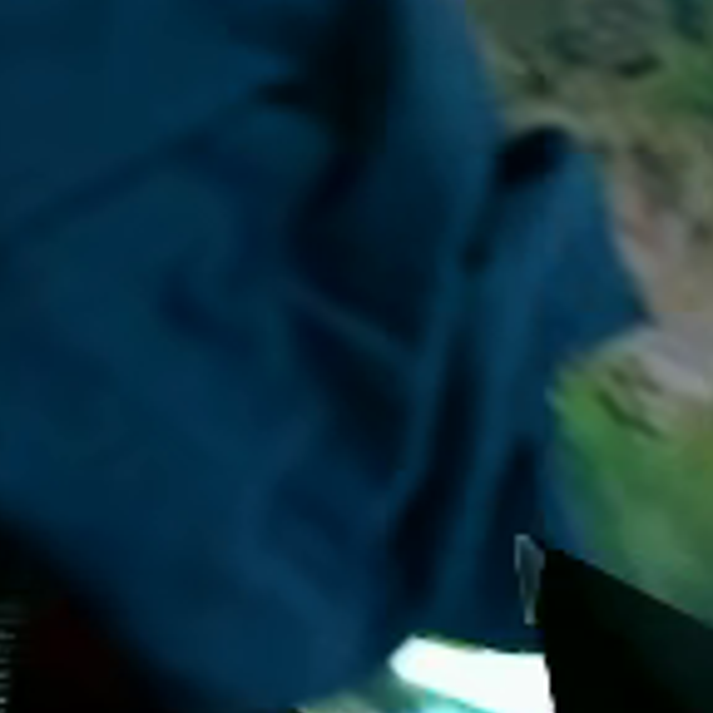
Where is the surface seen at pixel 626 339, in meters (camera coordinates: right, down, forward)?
(0.085, -0.005, 0.384)

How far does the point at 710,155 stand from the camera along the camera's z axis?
0.41 meters

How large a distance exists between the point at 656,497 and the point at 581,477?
0.082 feet

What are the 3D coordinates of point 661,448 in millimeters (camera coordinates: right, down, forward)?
(95, 29, 378)

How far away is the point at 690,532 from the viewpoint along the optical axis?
1.225 ft

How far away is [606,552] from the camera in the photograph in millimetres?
363

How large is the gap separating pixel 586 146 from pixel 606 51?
0.04 m

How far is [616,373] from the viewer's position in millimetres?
381

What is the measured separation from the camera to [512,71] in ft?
1.31

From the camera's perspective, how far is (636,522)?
370 mm

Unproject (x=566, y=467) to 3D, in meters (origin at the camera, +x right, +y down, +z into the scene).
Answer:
(0.063, 0.034, 0.363)

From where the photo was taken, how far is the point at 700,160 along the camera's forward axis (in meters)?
0.41

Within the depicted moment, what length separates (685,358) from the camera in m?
0.39

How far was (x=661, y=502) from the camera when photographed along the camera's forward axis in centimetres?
37.4

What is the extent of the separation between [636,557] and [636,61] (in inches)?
6.58
